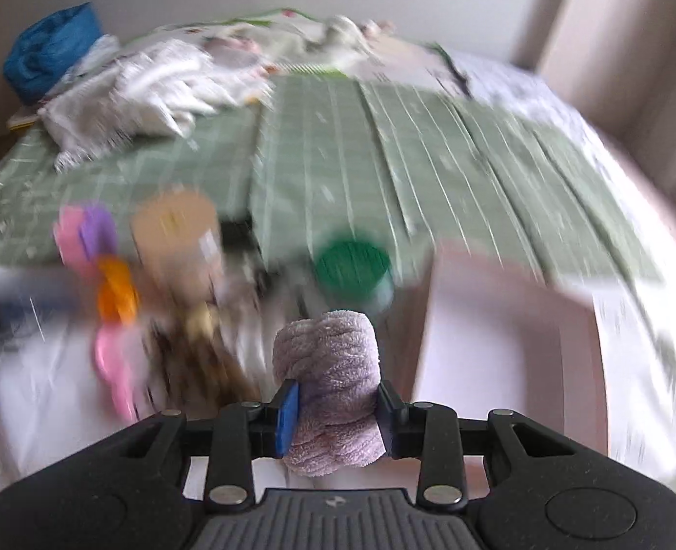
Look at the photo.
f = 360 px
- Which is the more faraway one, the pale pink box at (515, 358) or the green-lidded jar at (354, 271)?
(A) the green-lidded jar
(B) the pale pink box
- B
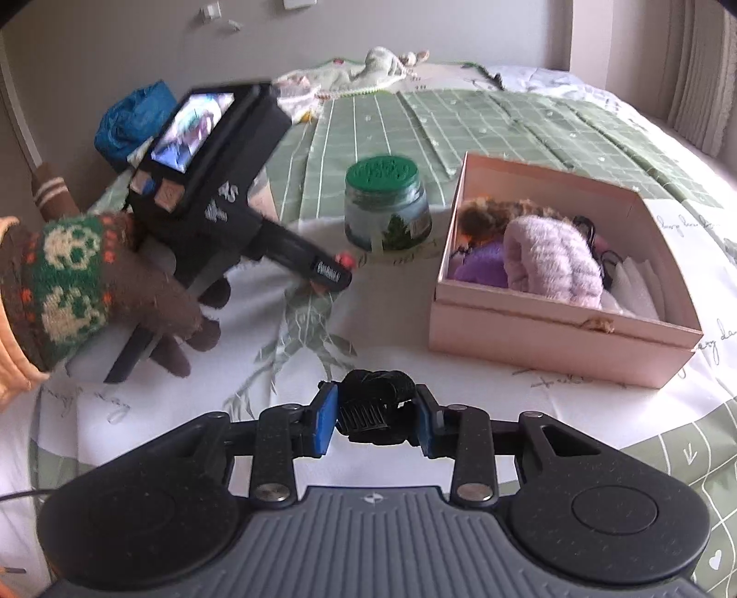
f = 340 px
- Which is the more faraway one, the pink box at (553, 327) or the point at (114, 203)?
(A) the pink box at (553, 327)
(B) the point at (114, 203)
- B
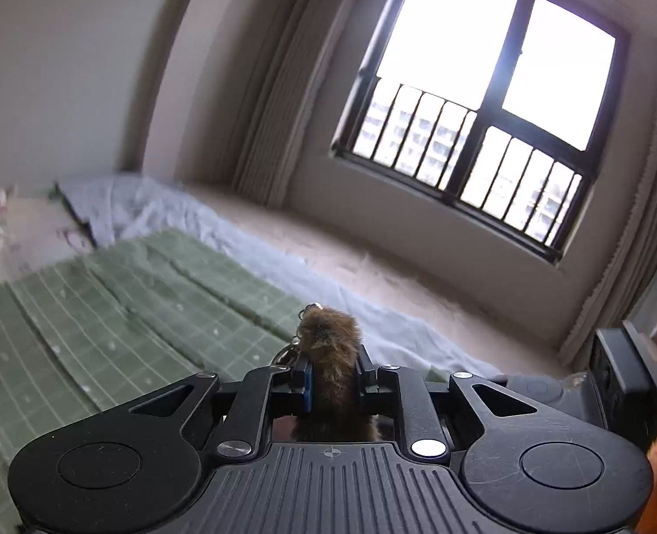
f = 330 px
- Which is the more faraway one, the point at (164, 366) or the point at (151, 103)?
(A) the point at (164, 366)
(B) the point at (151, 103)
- B
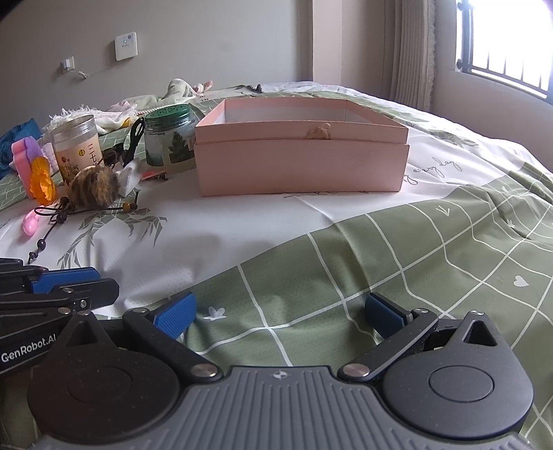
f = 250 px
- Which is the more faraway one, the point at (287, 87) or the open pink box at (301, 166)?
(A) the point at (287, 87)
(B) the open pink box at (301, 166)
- A
